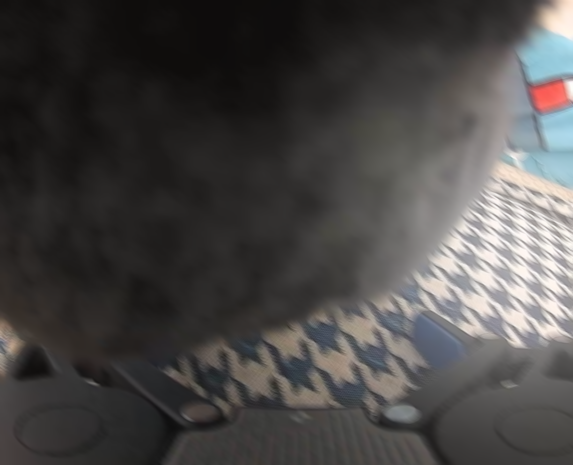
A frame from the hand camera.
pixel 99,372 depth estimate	7.4 cm
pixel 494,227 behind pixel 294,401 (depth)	11.3 cm
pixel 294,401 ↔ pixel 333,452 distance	7.6 cm
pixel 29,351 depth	6.7 cm
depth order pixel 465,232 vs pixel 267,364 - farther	Pixel 465,232
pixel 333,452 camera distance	4.7 cm
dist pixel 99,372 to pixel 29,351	2.1 cm
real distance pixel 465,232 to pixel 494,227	3.0 cm
